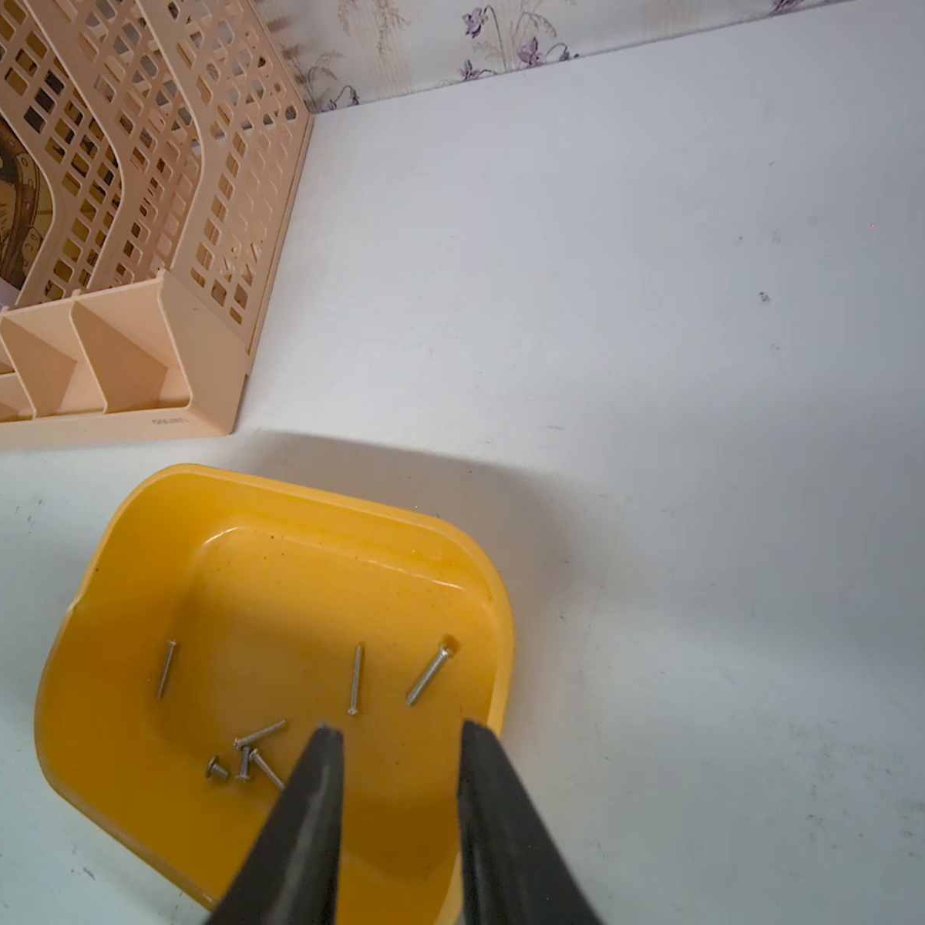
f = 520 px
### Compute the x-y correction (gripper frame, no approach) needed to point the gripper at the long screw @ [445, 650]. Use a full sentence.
The alignment correction needed for the long screw @ [445, 650] in the tool frame is 0.03 m right and 0.11 m down.

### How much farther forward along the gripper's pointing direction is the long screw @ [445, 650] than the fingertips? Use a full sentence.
The long screw @ [445, 650] lies ahead of the gripper tips, along the gripper axis, by 0.13 m.

